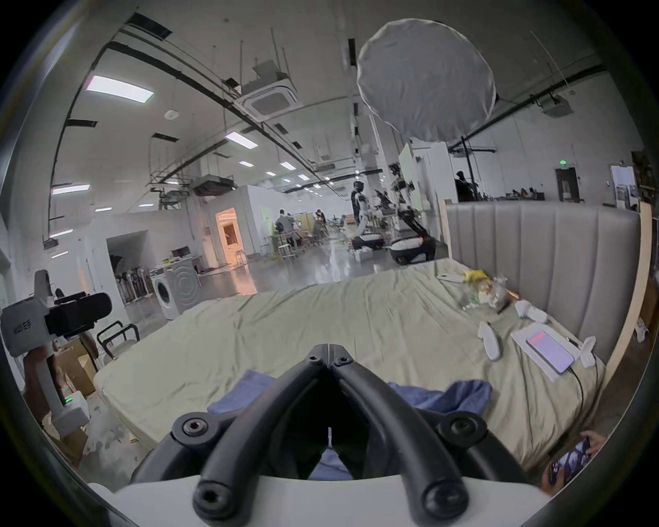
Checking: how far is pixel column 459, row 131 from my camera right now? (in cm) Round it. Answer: 84 cm
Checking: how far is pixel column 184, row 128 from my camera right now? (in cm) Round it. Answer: 413 cm
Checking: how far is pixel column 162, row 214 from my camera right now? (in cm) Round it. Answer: 559 cm
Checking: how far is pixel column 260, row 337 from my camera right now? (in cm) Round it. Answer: 72 cm
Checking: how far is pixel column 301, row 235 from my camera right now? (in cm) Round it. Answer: 705 cm
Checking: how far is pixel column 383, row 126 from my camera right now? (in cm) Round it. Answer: 514 cm
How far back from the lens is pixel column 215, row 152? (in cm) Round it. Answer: 624 cm
